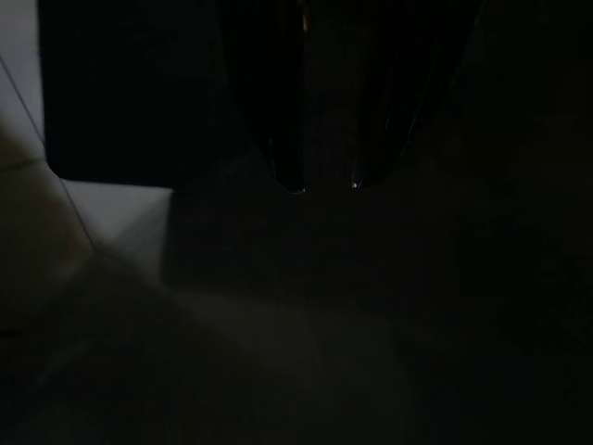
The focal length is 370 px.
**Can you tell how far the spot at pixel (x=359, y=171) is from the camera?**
9.9 cm or so.

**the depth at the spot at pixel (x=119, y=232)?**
67.9 cm, roughly.

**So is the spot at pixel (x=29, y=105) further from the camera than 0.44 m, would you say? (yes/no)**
yes

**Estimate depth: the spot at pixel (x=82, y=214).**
Roughly 66.0 cm from the viewpoint.

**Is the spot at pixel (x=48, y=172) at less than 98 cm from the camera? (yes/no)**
yes

